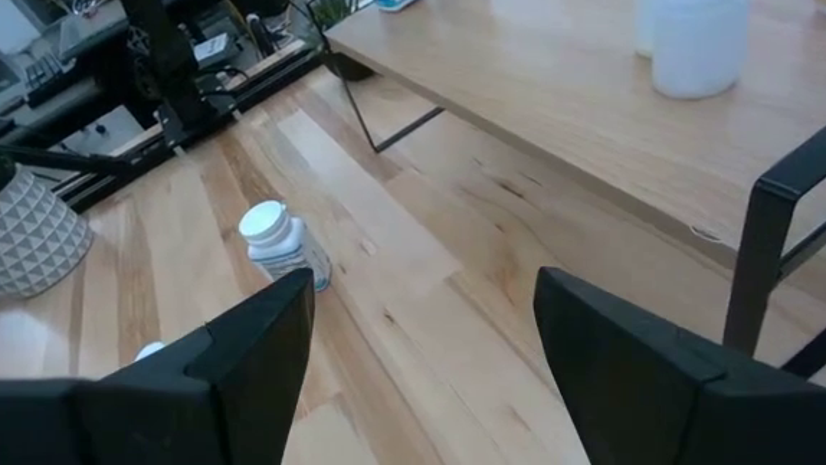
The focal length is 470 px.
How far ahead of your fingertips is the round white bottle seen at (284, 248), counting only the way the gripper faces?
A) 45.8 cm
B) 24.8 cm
B) 24.8 cm
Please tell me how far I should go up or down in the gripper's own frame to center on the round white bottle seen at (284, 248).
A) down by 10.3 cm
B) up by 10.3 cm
A) down by 10.3 cm
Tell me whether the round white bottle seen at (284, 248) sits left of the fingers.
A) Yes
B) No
A) Yes
